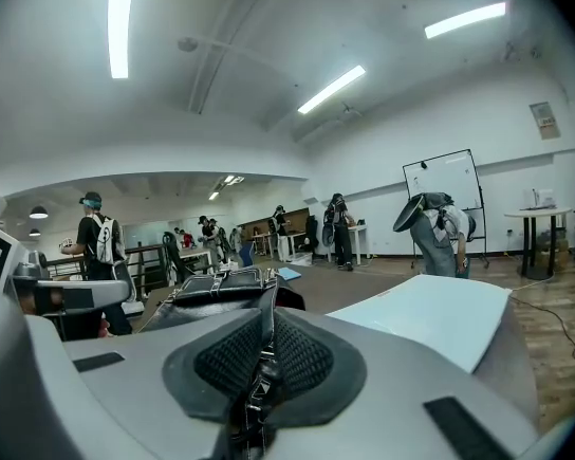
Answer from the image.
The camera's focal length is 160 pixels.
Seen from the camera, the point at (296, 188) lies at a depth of 4.60 meters.
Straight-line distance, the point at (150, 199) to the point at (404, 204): 7.48 meters.
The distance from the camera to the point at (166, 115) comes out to 1.97 meters.
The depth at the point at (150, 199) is 4.56 meters.
